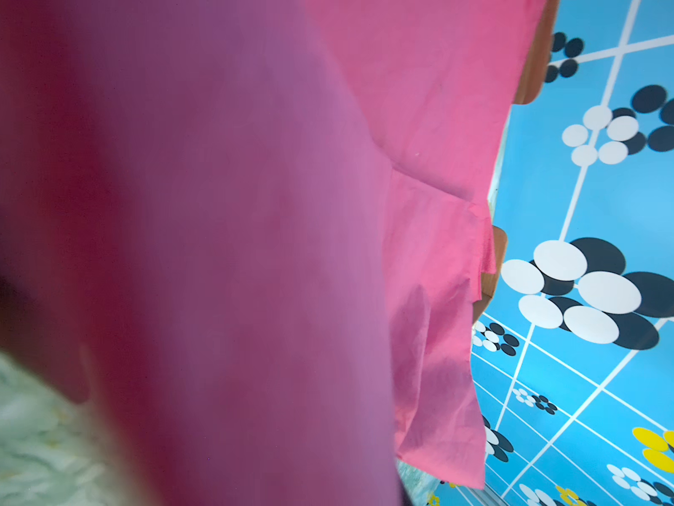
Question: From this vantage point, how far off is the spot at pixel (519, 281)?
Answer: Around 396 millimeters

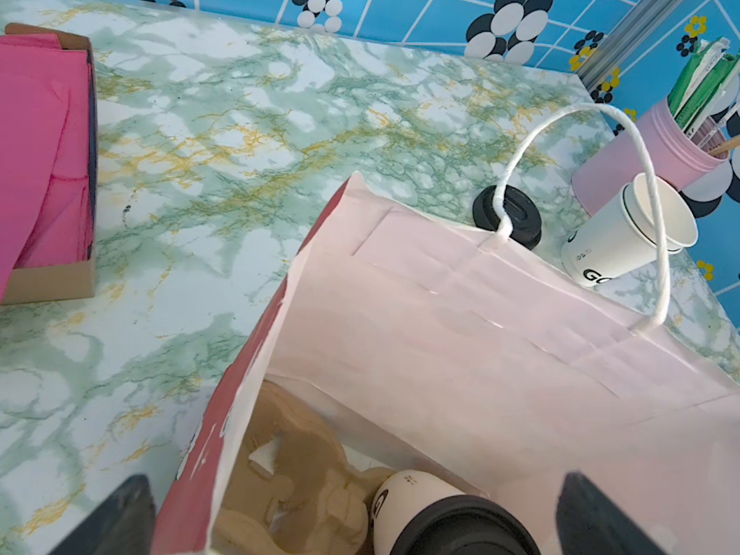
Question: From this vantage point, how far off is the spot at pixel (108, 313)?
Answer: Around 358 millimeters

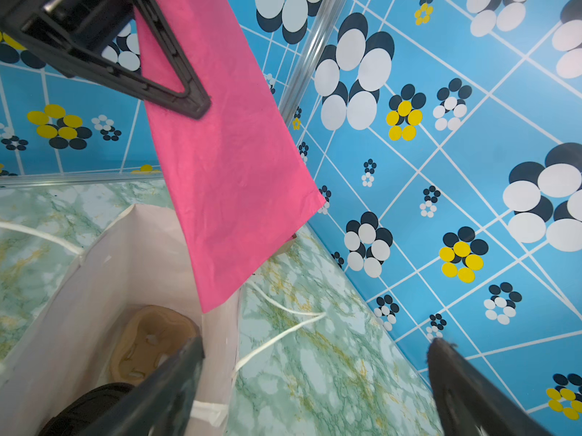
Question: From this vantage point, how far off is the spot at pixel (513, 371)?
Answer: Around 475 millimeters

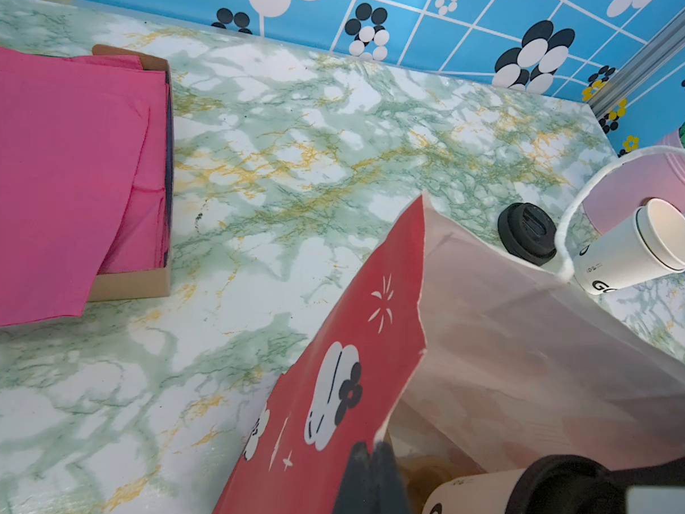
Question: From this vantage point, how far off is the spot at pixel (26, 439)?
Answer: Around 277 millimeters

